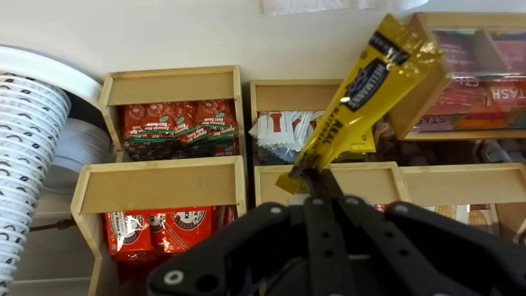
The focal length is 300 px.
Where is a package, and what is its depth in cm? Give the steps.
Pixel: (126, 226)
Opposite edges: (107, 234), (148, 229)
Apparent size = √((148 - 107)² + (234 - 229)²) = 41 px
Physical size ≈ 5.0 cm
Distance = focal length × physical size / apparent size = 300 × 5.0 / 41 = 36.6 cm
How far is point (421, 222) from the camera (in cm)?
11.1
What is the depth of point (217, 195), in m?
0.340
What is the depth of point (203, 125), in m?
0.378
